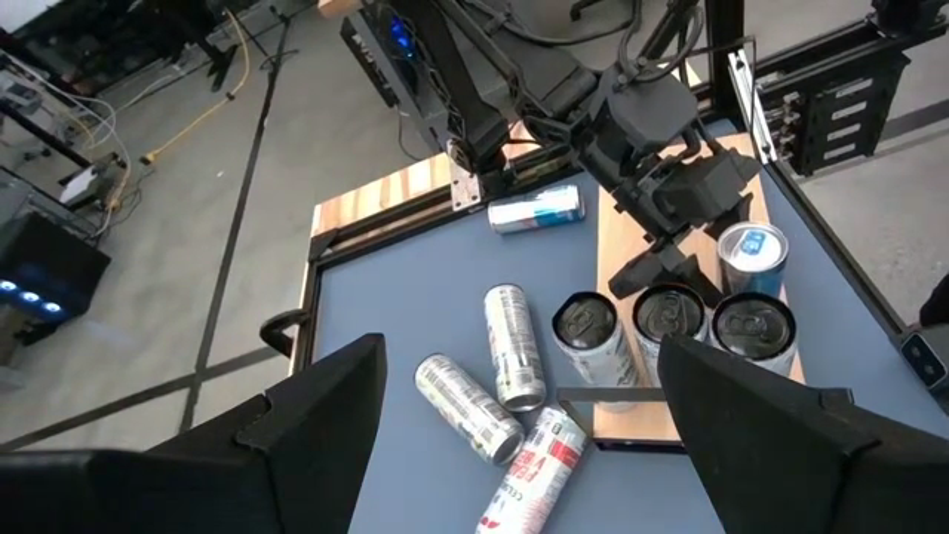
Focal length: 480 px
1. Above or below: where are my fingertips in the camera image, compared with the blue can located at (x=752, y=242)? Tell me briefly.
In the camera image, the fingertips are below the blue can located at (x=752, y=242).
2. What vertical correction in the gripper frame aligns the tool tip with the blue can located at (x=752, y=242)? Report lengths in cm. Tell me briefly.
Shift 6.2 centimetres down.
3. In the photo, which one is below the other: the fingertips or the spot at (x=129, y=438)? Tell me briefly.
In the photo, the spot at (x=129, y=438) is below the fingertips.
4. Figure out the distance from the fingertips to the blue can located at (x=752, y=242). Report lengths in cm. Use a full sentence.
From the end effector fingertips to the blue can located at (x=752, y=242) it is 37.9 centimetres.
